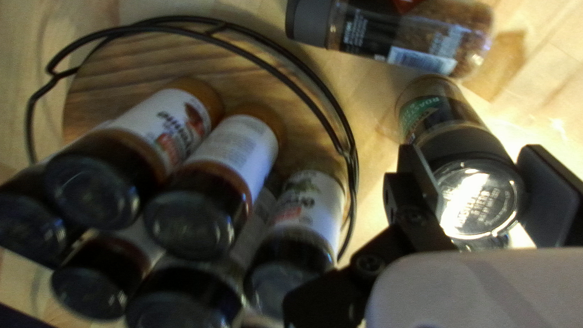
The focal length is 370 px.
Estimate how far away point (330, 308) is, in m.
0.094
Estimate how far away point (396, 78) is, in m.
0.257
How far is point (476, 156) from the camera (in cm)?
13.6
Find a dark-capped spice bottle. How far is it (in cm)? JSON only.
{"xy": [196, 214], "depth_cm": 16.4}
